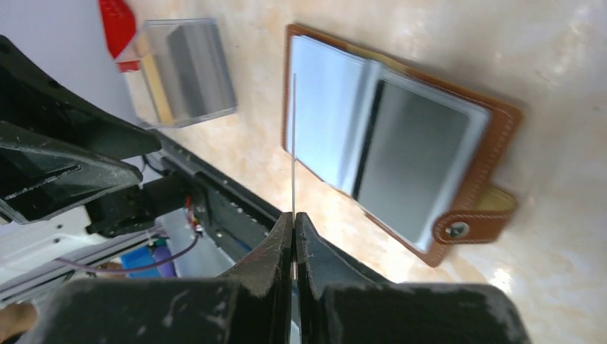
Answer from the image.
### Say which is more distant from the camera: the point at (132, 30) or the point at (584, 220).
The point at (132, 30) is further.

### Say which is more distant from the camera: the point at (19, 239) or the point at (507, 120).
The point at (19, 239) is further.

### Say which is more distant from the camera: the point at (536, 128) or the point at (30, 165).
The point at (30, 165) is further.

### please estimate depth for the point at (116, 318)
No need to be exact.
The point at (116, 318) sits about 3 centimetres away.

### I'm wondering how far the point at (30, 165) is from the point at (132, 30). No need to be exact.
Somewhere around 37 centimetres.

